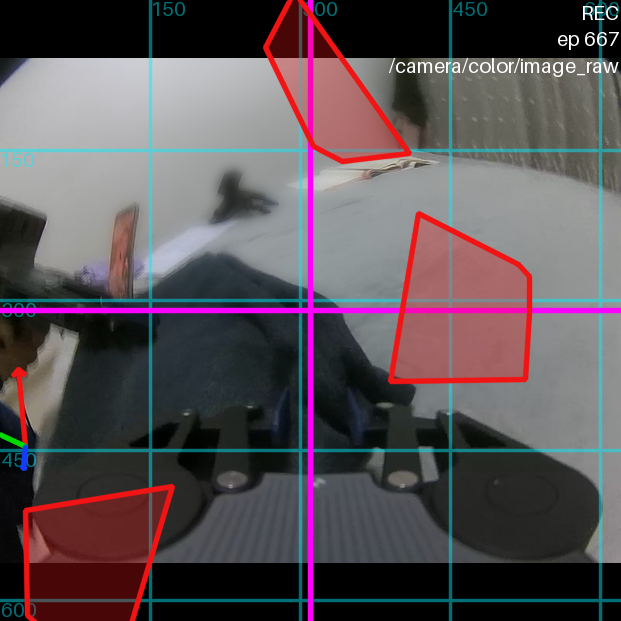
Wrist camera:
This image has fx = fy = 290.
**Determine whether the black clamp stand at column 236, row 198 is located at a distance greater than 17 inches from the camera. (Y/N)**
Y

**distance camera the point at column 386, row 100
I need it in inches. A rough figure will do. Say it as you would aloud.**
seventy inches

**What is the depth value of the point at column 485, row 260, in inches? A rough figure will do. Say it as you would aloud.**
fourteen inches

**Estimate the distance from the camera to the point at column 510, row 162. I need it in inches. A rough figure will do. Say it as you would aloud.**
sixty-one inches

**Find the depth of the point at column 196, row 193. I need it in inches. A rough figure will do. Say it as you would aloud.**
fifty-seven inches

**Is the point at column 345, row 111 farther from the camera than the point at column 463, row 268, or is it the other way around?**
the point at column 345, row 111

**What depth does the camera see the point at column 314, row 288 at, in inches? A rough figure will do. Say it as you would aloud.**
fifteen inches

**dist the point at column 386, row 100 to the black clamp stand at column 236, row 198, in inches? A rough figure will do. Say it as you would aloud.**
seventy-seven inches

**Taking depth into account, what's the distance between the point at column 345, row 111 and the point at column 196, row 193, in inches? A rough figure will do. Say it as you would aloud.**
forty-nine inches

